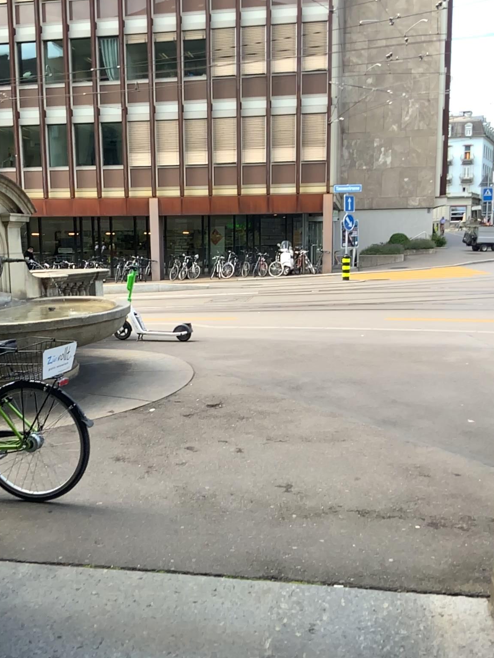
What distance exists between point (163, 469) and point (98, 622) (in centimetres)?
177

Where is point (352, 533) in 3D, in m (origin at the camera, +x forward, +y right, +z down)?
(3.39, 0.52, 1.02)

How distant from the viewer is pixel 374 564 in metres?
3.06

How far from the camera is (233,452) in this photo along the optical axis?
4.66m

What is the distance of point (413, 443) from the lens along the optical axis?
15.9 feet

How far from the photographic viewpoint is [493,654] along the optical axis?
240 cm

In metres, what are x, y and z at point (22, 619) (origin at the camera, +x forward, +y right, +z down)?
(2.62, -0.87, 1.13)

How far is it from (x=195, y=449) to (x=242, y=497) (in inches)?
37.1

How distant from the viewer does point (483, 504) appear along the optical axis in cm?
371

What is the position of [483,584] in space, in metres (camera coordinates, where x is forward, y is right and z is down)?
(2.90, 1.00, 1.08)

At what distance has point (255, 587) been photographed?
113 inches

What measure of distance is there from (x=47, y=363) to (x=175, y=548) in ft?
4.05

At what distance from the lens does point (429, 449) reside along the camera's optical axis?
468 cm

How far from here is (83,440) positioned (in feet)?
12.8

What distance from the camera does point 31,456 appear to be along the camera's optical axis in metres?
4.51
